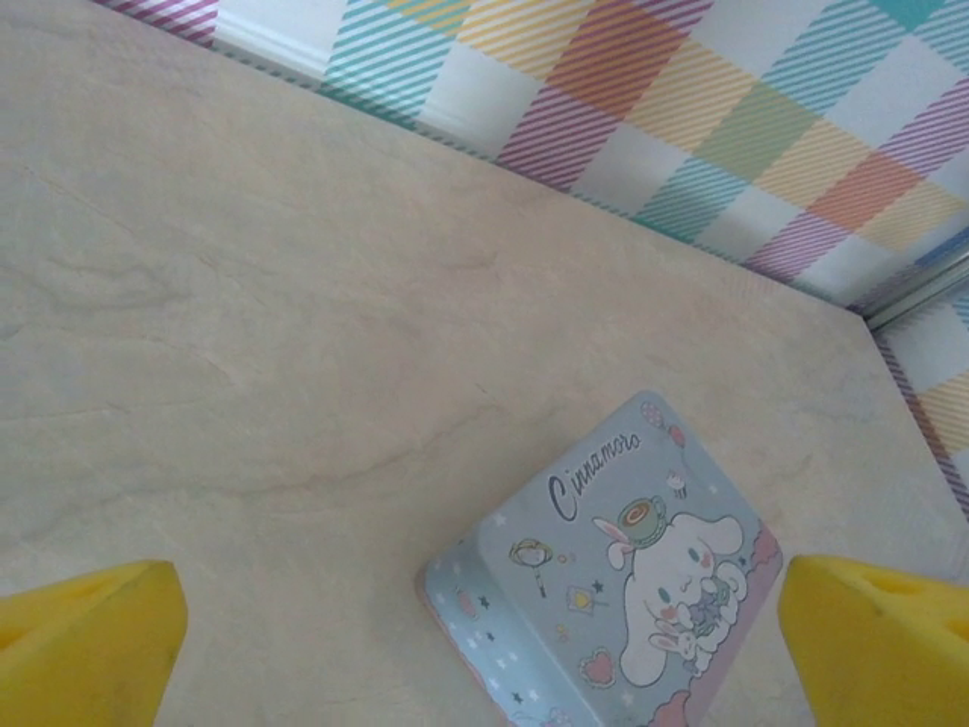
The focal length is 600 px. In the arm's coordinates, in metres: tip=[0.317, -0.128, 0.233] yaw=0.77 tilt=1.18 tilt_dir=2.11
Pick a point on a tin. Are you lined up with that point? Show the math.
Tin: pixel (621, 576)
Going straight down, the gripper lands: below the picture
Gap right in the picture: about 0.152 m
Gap up in the picture: about 0.067 m
Picture right, in the arm's axes = (cos(yaw), sin(yaw)) = (cos(0.77), sin(0.77)) = (0.718, 0.696)
Picture up, in the arm's axes = (-sin(yaw), cos(yaw)) = (-0.696, 0.718)
Move = gap right * picture right + gap up * picture up = 0.152 * (0.718, 0.696) + 0.067 * (-0.696, 0.718) = (0.063, 0.154) m
Goal = tip + move = (0.317, -0.128) + (0.063, 0.154) = (0.380, 0.026) m
Distance to move = sqrt(0.063^2 + 0.154^2) = 0.166 m
Lined up (within 0.02 m)? 0.166 >= 0.02, so no
